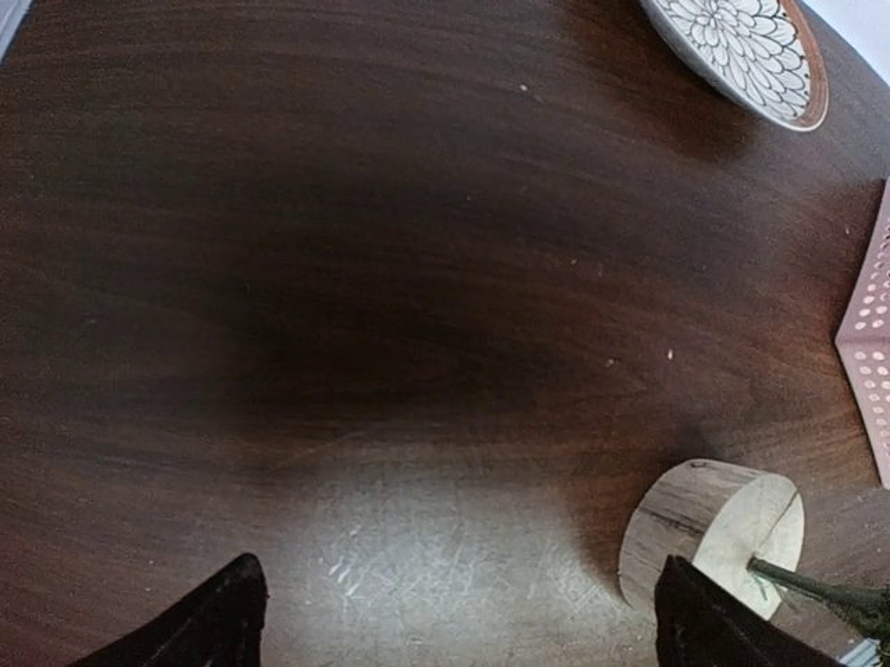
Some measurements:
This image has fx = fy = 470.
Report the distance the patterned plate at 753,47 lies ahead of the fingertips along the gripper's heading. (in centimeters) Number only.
26.6

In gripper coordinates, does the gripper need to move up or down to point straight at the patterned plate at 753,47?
up

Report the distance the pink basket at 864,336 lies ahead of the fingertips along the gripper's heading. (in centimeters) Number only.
17.4

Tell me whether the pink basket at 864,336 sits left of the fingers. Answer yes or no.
No.

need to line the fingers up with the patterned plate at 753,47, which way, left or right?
right

